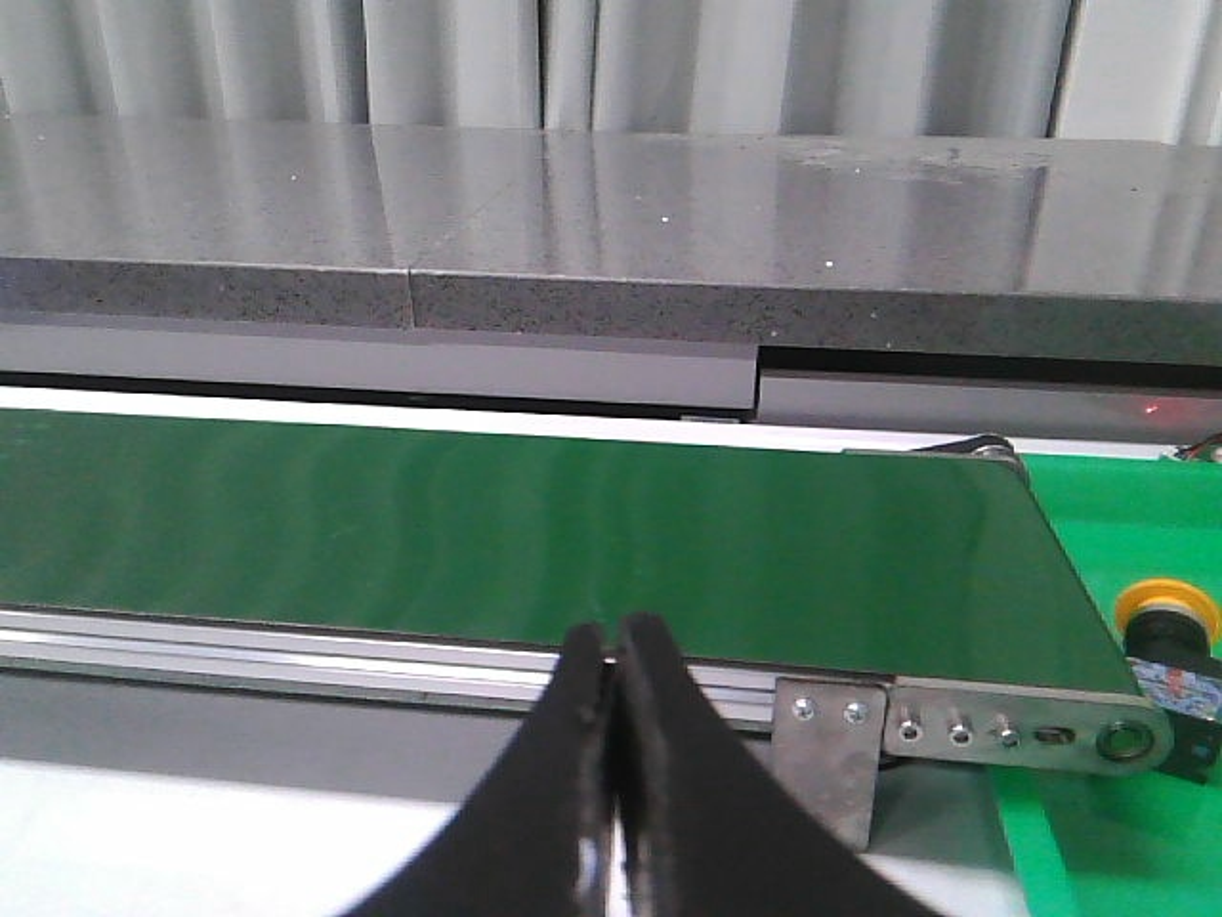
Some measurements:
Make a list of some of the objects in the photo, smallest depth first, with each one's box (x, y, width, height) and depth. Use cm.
- metal bracket: [771, 678, 117, 172], 29.5 cm
- green tray: [993, 457, 229, 460], 31.4 cm
- dark green panel: [0, 411, 1132, 281], 34.0 cm

